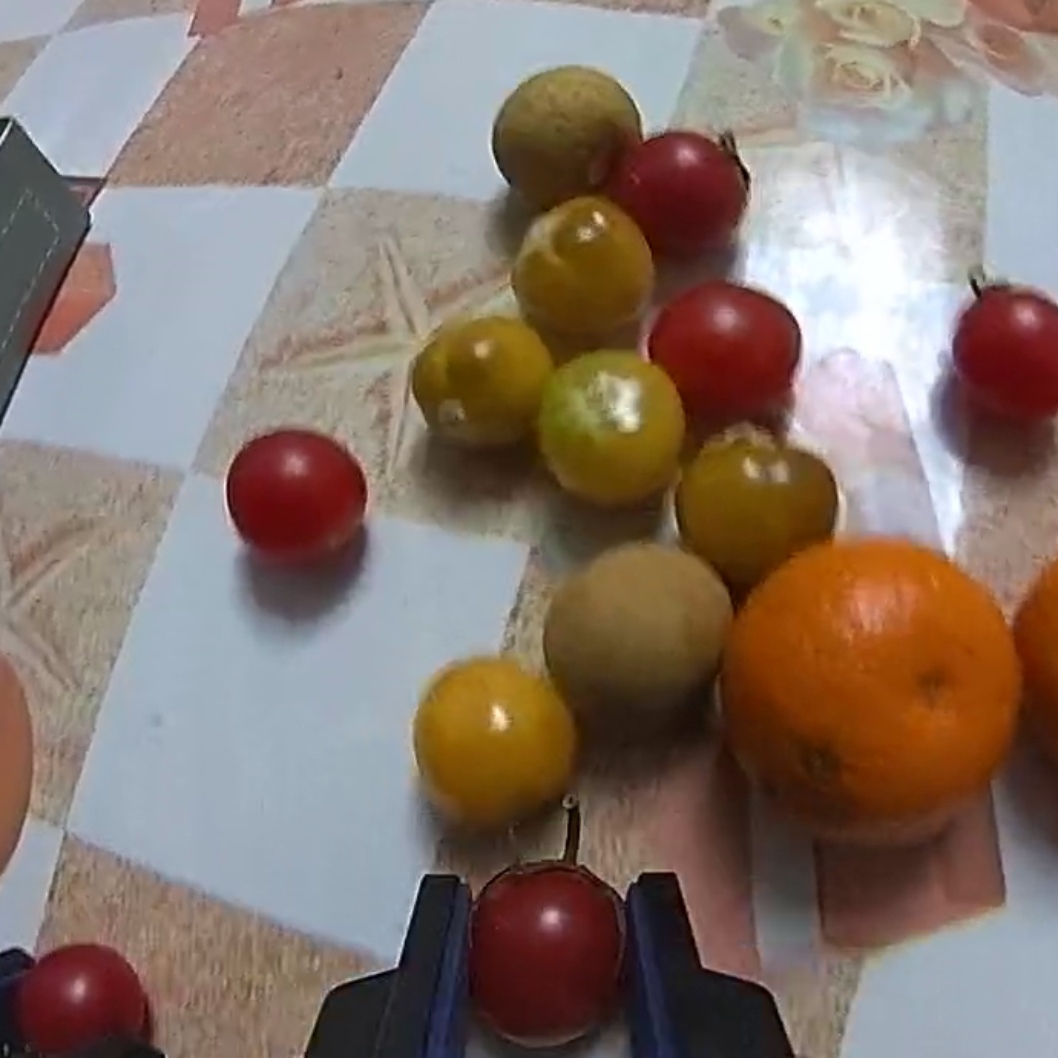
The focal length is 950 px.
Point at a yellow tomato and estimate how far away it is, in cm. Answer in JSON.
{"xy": [492, 733], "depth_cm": 12.4}
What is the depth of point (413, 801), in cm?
14.0
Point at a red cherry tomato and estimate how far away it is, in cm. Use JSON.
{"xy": [298, 499], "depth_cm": 13.6}
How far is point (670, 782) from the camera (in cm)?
13.6
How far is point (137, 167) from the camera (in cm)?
18.5
